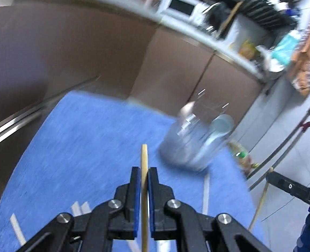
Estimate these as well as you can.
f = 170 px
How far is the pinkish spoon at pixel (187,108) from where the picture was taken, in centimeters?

33.7 cm

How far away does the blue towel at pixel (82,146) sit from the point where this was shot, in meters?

0.319 m

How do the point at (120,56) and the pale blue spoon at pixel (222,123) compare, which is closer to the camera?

The pale blue spoon at pixel (222,123)

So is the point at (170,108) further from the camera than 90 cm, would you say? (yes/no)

Yes

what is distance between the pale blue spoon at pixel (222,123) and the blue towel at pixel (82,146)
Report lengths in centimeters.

32.0 cm

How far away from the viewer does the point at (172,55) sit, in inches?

43.8 in

